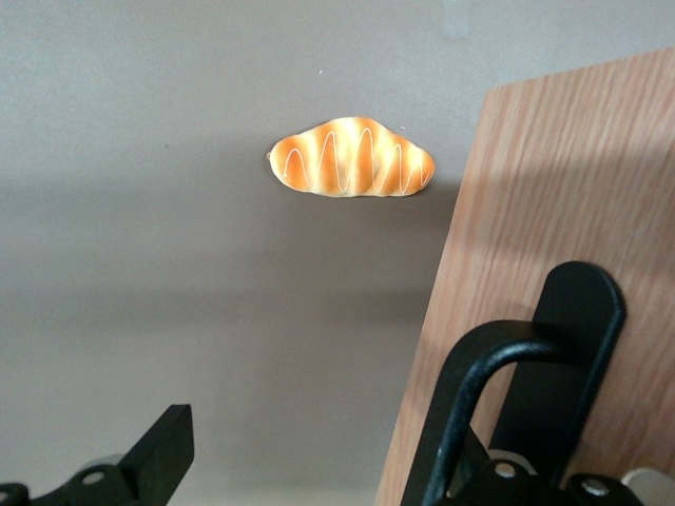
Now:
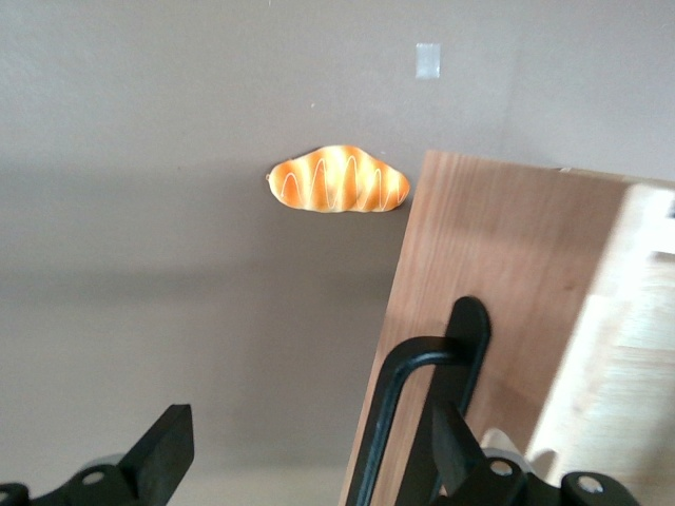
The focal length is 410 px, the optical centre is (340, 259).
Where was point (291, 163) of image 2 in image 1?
[296, 138]
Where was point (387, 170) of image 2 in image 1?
[408, 146]
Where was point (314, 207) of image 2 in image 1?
[323, 189]
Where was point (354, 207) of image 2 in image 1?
[370, 190]
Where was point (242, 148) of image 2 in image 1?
[239, 122]
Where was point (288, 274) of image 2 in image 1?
[294, 270]
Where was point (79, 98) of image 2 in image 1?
[49, 62]
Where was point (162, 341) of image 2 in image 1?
[151, 346]
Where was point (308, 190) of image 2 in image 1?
[315, 168]
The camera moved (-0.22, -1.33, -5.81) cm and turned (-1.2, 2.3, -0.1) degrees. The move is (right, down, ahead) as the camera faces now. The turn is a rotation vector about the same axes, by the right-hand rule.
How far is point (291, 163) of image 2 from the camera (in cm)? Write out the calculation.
Same point in image 1: (296, 138)
Lens distortion: small
Corrected for the turn = (296, 138) rotated by (1.2, -2.3, 0.1) degrees = (279, 128)
Shift in y = 128 - 163 = -35 px
Pixels from centre = 128 - 259 = -131 px
Depth = (focal length × move down - pixels from centre × move ahead) / shift = (410 × (-1.33) - (-131) × (-5.81)) / (-35) = (-545.3 - 761.11) / (-35) = -1306.41 / (-35) = 37.3 cm
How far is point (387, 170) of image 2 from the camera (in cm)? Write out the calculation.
Same point in image 1: (408, 146)
Lens distortion: small
Corrected for the turn = (408, 146) rotated by (1.2, -2.3, 0.1) degrees = (392, 138)
Shift in y = 138 - 170 = -32 px
Pixels from centre = 138 - 259 = -121 px
Depth = (focal length × move down - pixels from centre × move ahead) / shift = (410 × (-1.33) - (-121) × (-5.81)) / (-32) = (-545.3 - 703.01) / (-32) = -1248.31 / (-32) = 39.0 cm
